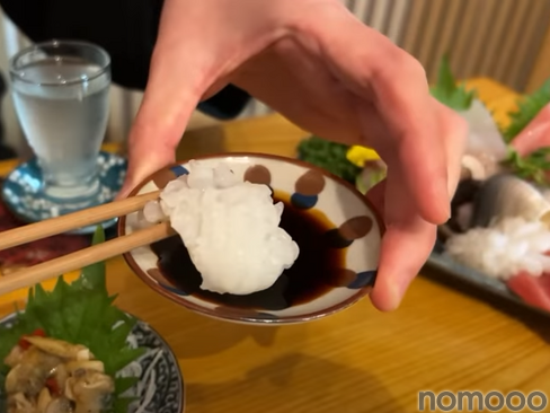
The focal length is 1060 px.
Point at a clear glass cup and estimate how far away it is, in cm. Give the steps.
Pixel: (63, 114)
Opposite edges: (55, 41), (73, 202)
Apparent span = sqrt((73 - 55)^2 + (202 - 41)^2) = 162 px
Real span: about 9.2 cm
Depth = focal length * real span / apparent span = 1060 * 9.2 / 162 = 60.2 cm
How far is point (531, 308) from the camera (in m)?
0.533
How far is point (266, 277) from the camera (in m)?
0.447
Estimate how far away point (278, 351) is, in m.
0.518
